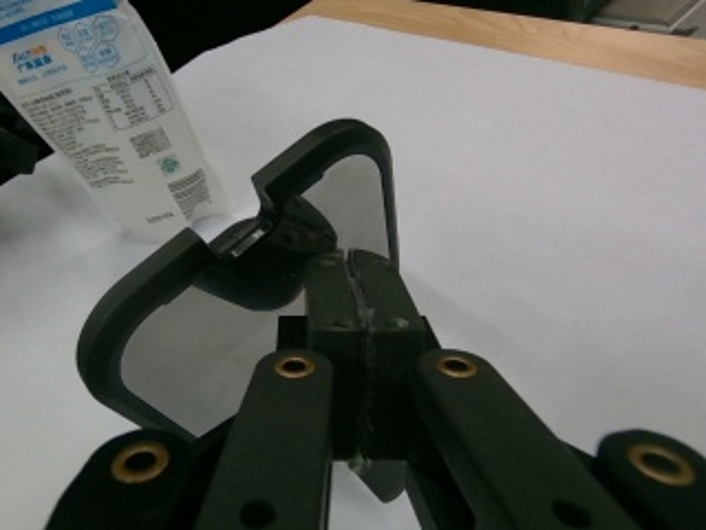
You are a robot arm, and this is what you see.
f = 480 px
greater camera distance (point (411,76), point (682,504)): Point (411,76)
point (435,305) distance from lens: 24.7 cm
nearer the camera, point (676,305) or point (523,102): Point (676,305)
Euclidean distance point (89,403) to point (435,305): 19.8 cm
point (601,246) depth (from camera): 24.7 cm
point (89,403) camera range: 25.5 cm
